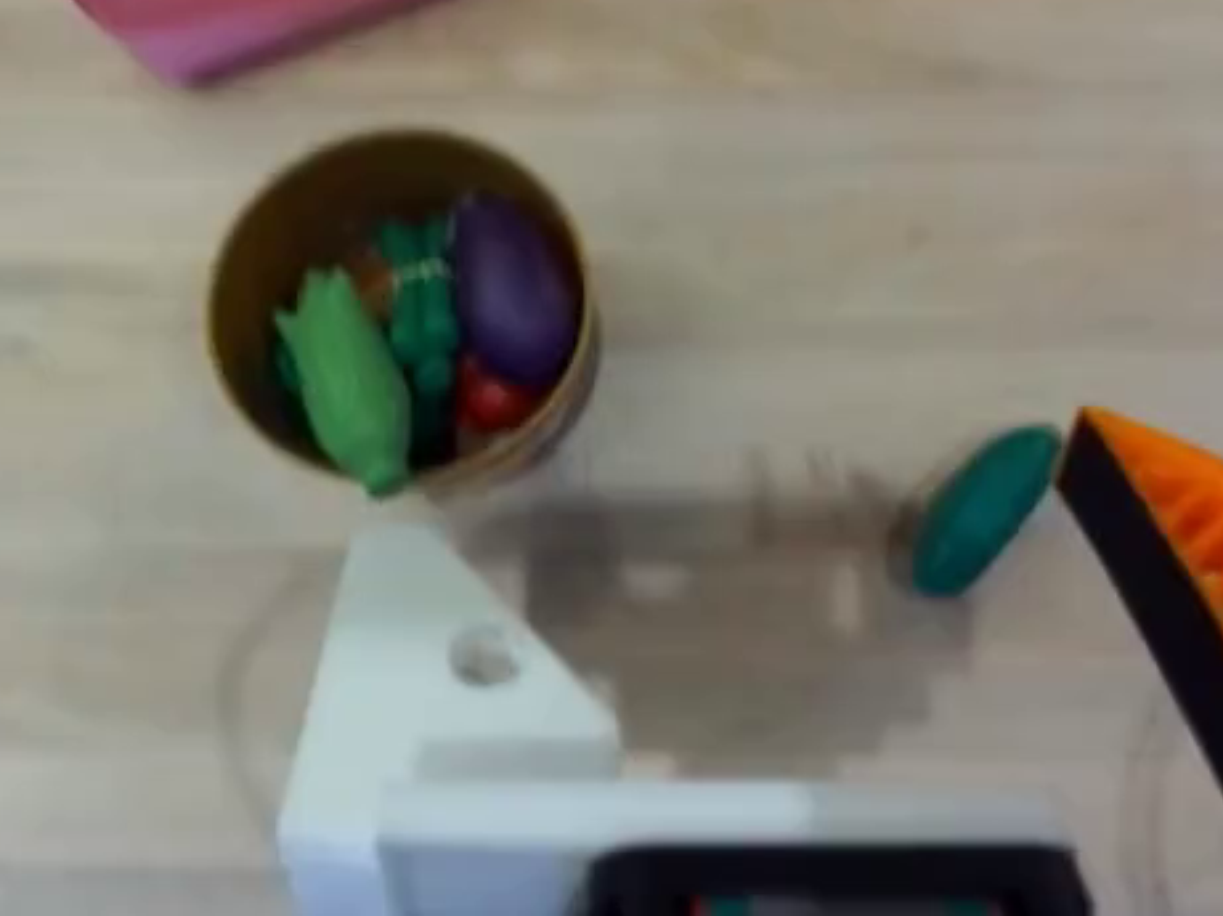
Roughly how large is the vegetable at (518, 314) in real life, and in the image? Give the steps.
Physical size: about 7.9 cm
Endpoints: (504, 199), (528, 389)
Apparent size = sqrt((528 - 504)^2 + (389 - 199)^2) = 192 px
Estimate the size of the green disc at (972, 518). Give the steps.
Physical size: about 9.2 cm
Endpoints: (916, 585), (1050, 427)
Apparent size = sqrt((1050 - 916)^2 + (585 - 427)^2) = 207 px
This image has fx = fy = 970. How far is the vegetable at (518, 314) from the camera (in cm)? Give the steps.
Depth = focal length * physical size / apparent size = 970 * 7.9 / 192 = 39.9 cm
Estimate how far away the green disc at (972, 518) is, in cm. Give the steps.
Depth = focal length * physical size / apparent size = 970 * 9.2 / 207 = 43.1 cm
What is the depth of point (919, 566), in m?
0.409
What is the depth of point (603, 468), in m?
0.448
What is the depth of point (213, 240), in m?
0.486
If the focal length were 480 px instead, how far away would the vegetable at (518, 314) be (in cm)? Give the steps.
Depth = focal length * physical size / apparent size = 480 * 7.9 / 192 = 19.8 cm
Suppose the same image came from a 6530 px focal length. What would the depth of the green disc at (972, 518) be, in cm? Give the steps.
Depth = focal length * physical size / apparent size = 6530 * 9.2 / 207 = 290.2 cm
